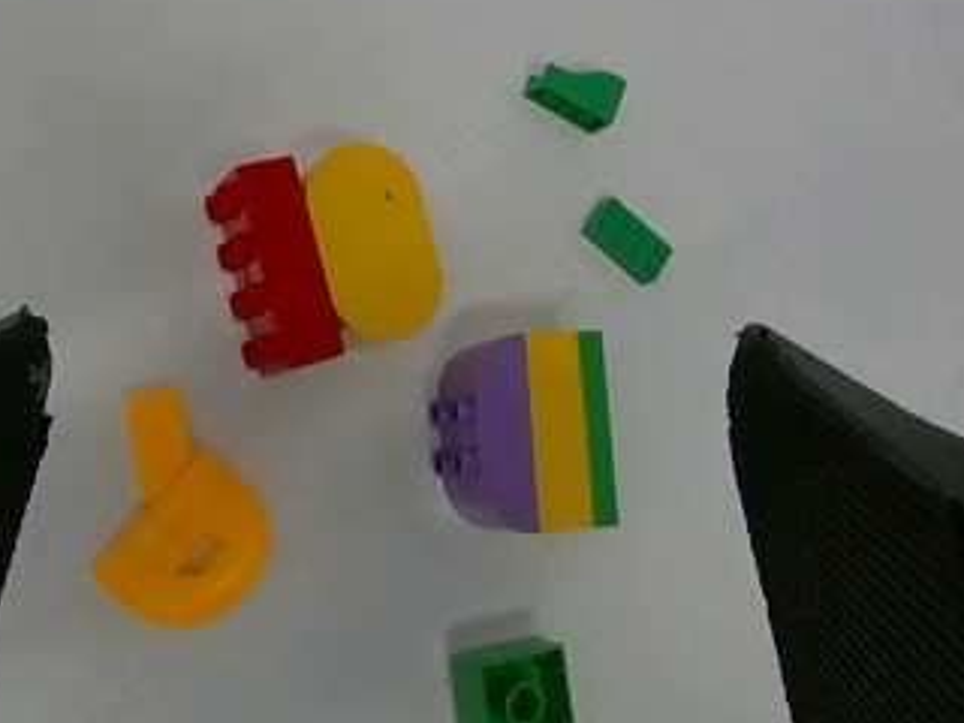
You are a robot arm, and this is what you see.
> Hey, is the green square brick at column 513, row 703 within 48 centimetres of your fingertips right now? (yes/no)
yes
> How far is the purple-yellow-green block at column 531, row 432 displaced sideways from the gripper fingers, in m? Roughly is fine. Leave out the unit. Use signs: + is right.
0.04
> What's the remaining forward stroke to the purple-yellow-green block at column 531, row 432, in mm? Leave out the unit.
103
